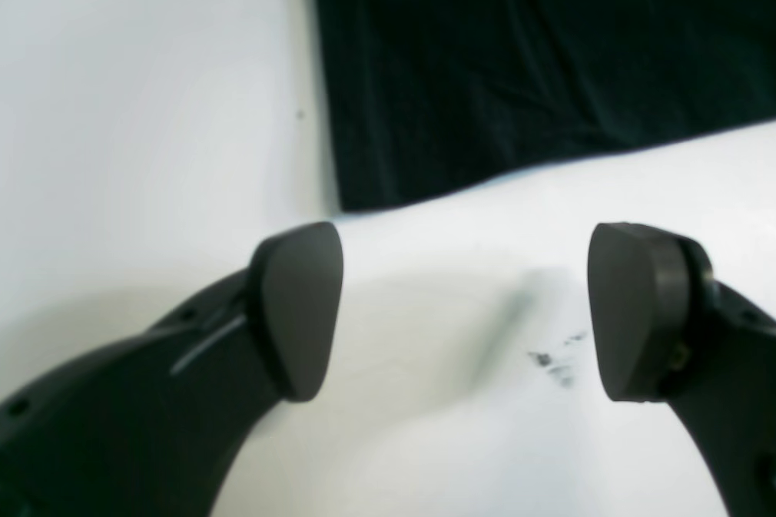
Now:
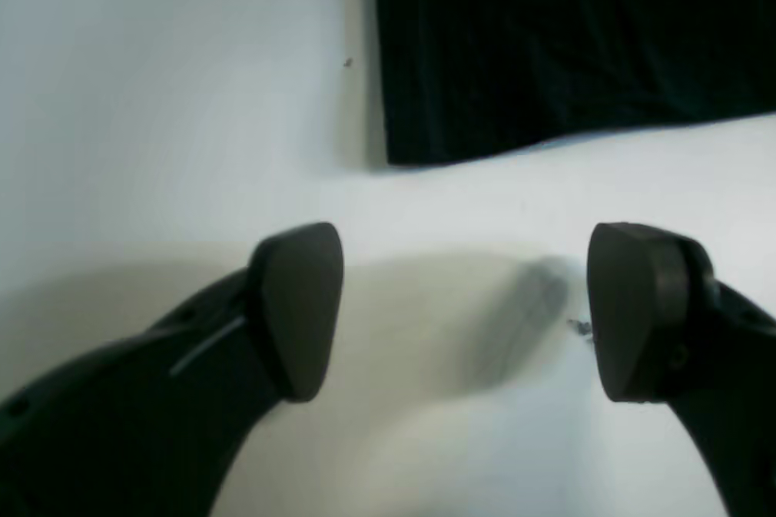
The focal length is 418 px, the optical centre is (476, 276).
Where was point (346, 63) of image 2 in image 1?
[299, 115]
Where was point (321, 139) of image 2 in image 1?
[277, 189]
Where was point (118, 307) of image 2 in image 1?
hidden
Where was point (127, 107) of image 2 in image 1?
[90, 171]
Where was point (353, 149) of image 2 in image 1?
[309, 196]
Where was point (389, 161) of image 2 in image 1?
[343, 207]
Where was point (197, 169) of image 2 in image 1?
[159, 227]
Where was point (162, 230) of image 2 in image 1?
[127, 289]
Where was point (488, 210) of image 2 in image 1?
[441, 248]
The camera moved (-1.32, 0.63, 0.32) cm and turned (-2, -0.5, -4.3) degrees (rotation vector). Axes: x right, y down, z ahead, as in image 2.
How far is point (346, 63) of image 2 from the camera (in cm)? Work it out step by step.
Match in image 1: (299, 115)
Lens distortion: small
With the camera's turn undone = (299, 115) rotated by (2, 0.5, 4.3) degrees = (314, 86)
Shift in x = 314 − 346 = -32 px
Pixels from centre = 314 − 476 = -162 px
Depth = (focal length × move right − pixels from centre × move ahead) / shift = (418 × (-1.32) − (-162) × 0.32) / (-32) = (-551.76 − (-51.84)) / (-32) = -499.92 / (-32) = 15.6 cm
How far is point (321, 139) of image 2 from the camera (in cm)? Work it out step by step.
Match in image 1: (277, 189)
Lens distortion: small
With the camera's turn undone = (277, 189) rotated by (2, 0.5, 4.3) degrees = (287, 159)
Shift in x = 287 − 321 = -34 px
Pixels from centre = 287 − 476 = -189 px
Depth = (focal length × move right − pixels from centre × move ahead) / shift = (418 × (-1.32) − (-189) × 0.32) / (-34) = (-551.76 − (-60.48)) / (-34) = -491.28 / (-34) = 14.4 cm
